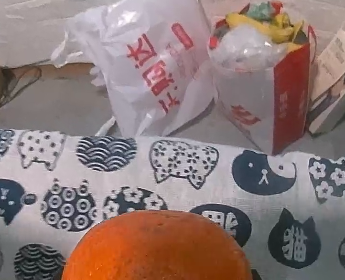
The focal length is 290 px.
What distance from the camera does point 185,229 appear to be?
86mm

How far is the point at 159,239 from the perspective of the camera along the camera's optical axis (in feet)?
0.265

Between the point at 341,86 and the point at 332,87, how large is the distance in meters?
0.021

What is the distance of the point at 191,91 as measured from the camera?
64.0 centimetres

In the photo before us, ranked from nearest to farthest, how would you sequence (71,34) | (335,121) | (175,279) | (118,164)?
(175,279) < (118,164) < (71,34) < (335,121)

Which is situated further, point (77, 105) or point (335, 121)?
point (77, 105)

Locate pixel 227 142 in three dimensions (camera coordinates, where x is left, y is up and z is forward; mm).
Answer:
(-123, -2, 656)

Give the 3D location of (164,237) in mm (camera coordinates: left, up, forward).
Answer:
(2, -28, 82)

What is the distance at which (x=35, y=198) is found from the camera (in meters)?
0.187

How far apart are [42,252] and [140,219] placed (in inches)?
4.66

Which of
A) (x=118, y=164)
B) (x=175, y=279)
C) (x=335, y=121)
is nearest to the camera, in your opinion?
(x=175, y=279)

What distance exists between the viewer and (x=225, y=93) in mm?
522

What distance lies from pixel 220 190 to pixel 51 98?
74.9 centimetres

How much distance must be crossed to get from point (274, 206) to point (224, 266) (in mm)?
96

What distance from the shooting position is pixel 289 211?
6.38 inches

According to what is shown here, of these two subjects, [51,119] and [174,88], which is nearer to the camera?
[174,88]

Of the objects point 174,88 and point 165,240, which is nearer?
point 165,240

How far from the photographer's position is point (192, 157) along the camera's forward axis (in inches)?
7.18

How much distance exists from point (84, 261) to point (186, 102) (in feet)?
1.915

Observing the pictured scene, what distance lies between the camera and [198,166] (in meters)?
0.180

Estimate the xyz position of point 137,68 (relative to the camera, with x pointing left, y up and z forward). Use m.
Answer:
(0.067, 0.142, 0.563)

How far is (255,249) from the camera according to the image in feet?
0.510

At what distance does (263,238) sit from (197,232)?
0.290 feet
